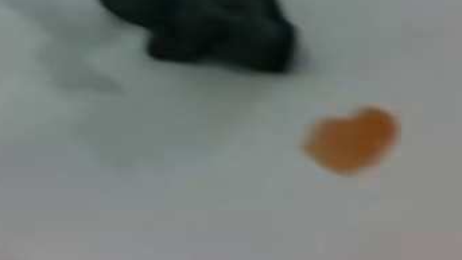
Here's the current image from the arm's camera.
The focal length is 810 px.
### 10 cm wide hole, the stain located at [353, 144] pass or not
yep

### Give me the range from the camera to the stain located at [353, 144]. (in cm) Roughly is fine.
roughly 39 cm

